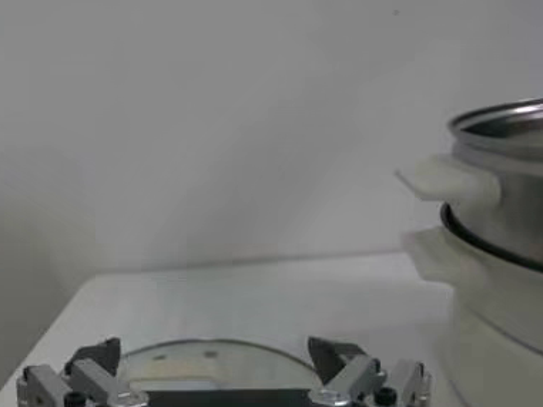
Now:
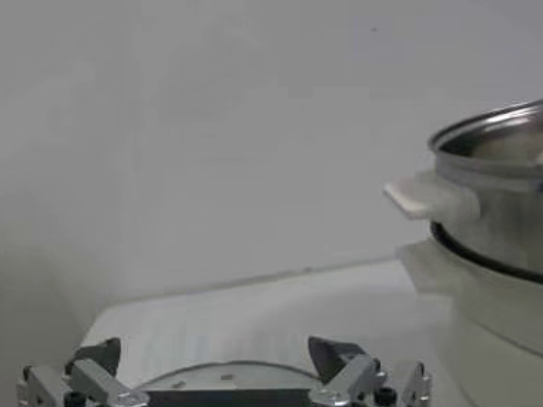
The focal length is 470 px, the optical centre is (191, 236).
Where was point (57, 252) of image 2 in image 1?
[46, 213]
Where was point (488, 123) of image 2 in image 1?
[513, 113]
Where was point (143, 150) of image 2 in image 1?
[144, 115]
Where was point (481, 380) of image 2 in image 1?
[475, 377]
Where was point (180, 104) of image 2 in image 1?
[187, 70]
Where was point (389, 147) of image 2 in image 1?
[399, 136]
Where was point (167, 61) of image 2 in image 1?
[178, 23]
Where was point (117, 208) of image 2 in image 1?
[112, 173]
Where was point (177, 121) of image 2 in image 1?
[183, 88]
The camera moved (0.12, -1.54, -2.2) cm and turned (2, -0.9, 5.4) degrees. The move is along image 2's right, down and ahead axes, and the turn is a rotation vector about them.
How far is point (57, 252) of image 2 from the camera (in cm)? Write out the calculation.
Match in image 1: (46, 213)
Lens distortion: small
Without the rotation = (46, 213) rotated by (-2, 0.9, -5.4) degrees = (53, 243)
Disparity in y = 243 − 252 = -9 px, too small to triangulate
Estimated depth ≈ 76.3 cm
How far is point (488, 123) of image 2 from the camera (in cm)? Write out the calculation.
Match in image 1: (513, 113)
Lens distortion: small
Without the rotation = (513, 113) rotated by (-2, 0.9, -5.4) degrees = (508, 99)
Disparity in y = 99 − 123 = -24 px
Pixels from centre = 99 − 236 = -137 px
Depth = (focal length × move down − pixels from centre × move ahead) ÷ disparity = (470 × (-1.54) − (-137) × (-2.2)) ÷ (-24) = (-723.8 − 301.4) ÷ (-24) = -1025.2 ÷ (-24) = 42.7 cm
